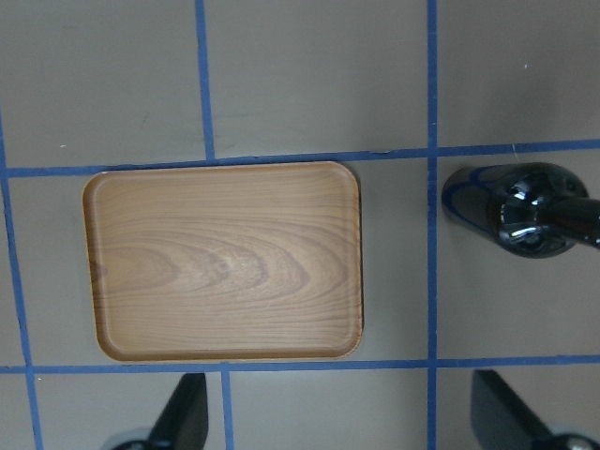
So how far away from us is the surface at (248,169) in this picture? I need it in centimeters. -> 48.1 centimeters.
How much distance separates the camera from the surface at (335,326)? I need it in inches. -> 19.7 inches.
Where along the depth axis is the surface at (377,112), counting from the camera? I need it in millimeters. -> 467 millimeters.
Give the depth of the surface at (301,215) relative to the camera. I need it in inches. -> 19.1 inches.
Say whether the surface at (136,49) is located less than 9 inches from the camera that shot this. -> No.
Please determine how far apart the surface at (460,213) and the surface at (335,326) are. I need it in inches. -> 7.5 inches.
